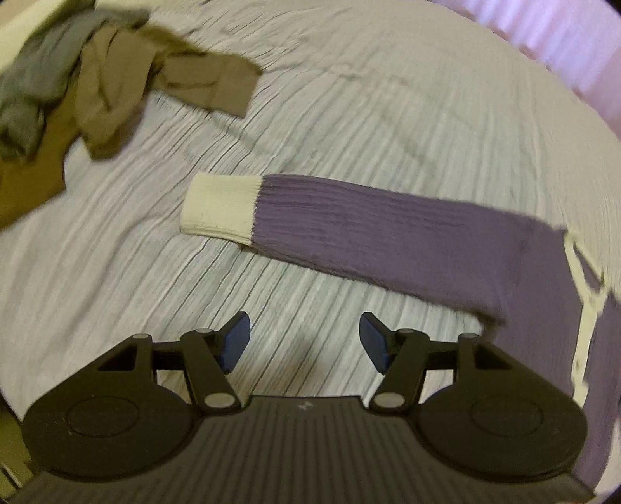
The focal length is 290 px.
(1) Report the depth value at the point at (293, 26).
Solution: 425 millimetres.
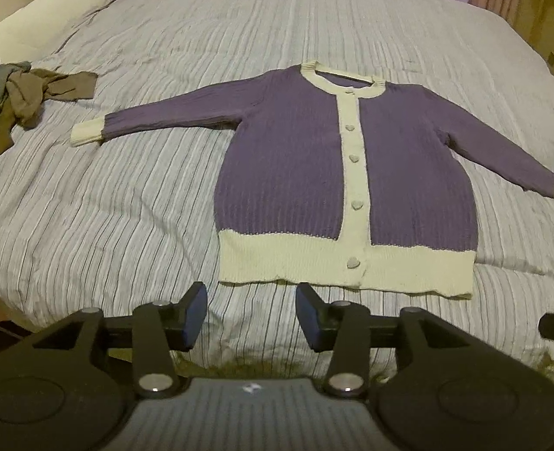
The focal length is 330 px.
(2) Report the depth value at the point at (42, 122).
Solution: 587 millimetres.
